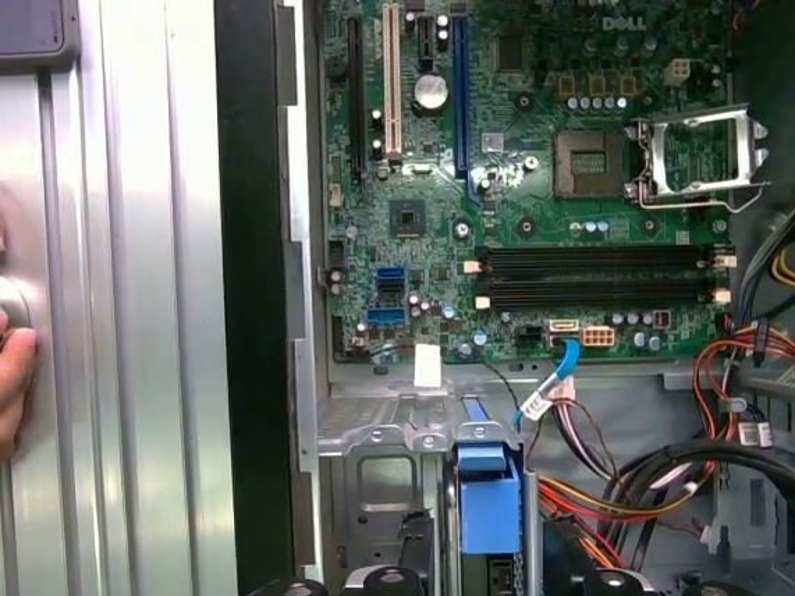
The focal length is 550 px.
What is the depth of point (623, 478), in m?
0.307
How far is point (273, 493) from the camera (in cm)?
17.5
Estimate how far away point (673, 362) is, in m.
0.347
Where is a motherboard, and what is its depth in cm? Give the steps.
Location: (518, 208)
Edge pixels: (327, 181), (745, 181)
Size in pixels = 745 - 327 = 418 px
Physical size ≈ 24.0 cm
Depth = focal length × physical size / size in pixels = 550 × 24.0 / 418 = 31.6 cm
